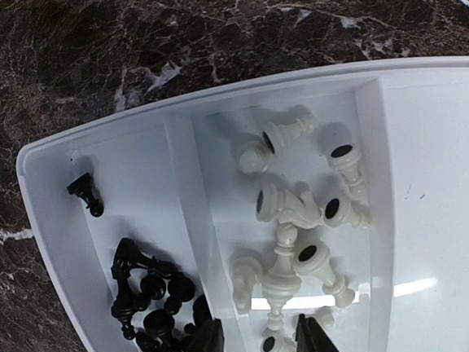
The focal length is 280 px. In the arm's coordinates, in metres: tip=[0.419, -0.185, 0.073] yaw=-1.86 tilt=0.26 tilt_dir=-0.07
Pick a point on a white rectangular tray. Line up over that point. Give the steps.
White rectangular tray: at (435, 122)
Going straight down, the gripper lands at: (263, 281)
Offset right in the picture ≈ 0.088 m
Offset up in the picture ≈ 0.077 m
Picture right, in the arm's axes = (cos(yaw), sin(yaw)) = (cos(-1.86), sin(-1.86)) = (-0.285, -0.958)
Picture up, in the arm's axes = (-sin(yaw), cos(yaw)) = (0.958, -0.285)
Move = offset right * picture right + offset up * picture up = 0.088 * (-0.285, -0.958) + 0.077 * (0.958, -0.285) = (0.049, -0.106) m
New position = tip + move = (0.419, -0.185) + (0.049, -0.106) = (0.468, -0.291) m
Distance to move = sqrt(0.049^2 + (-0.106)^2) = 0.117 m
Lined up before the move (within 0.02 m)? 0.117 >= 0.02, so no
